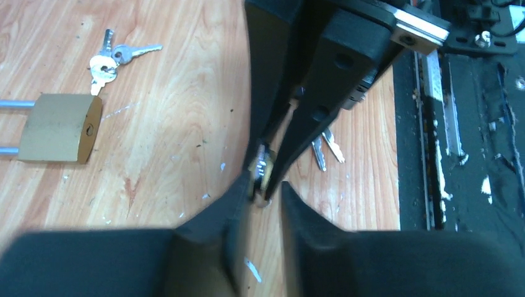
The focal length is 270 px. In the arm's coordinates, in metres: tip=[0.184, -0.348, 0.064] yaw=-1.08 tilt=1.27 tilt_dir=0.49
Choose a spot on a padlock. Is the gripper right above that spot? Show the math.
Padlock: at (62, 123)
Going straight down, the gripper lands at: (266, 192)
Offset right in the image: about -0.155 m
Offset up in the image: about 0.052 m
Image right, in the arm's axes = (cos(yaw), sin(yaw)) = (cos(-1.08), sin(-1.08)) = (0.471, -0.882)
Image up, in the arm's axes = (-sin(yaw), cos(yaw)) = (0.882, 0.471)
Move = offset right * image right + offset up * image up = -0.155 * (0.471, -0.882) + 0.052 * (0.882, 0.471) = (-0.027, 0.161) m
Goal = tip + move = (0.184, -0.348) + (-0.027, 0.161) = (0.157, -0.187) m
Length of the move = sqrt((-0.027)^2 + 0.161^2) = 0.163 m
Lined up (within 0.02 m)? 0.163 >= 0.02, so no
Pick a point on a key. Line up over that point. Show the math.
Key: at (124, 52)
Going straight down, the gripper lands at: (266, 192)
Offset right in the image: about -0.132 m
Offset up in the image: about 0.132 m
Image right, in the arm's axes = (cos(yaw), sin(yaw)) = (cos(-1.08), sin(-1.08)) = (0.471, -0.882)
Image up, in the arm's axes = (-sin(yaw), cos(yaw)) = (0.882, 0.471)
Move = offset right * image right + offset up * image up = -0.132 * (0.471, -0.882) + 0.132 * (0.882, 0.471) = (0.054, 0.179) m
Goal = tip + move = (0.184, -0.348) + (0.054, 0.179) = (0.238, -0.169) m
Length of the move = sqrt(0.054^2 + 0.179^2) = 0.187 m
Lined up before moving (within 0.02 m)? 0.187 >= 0.02, so no
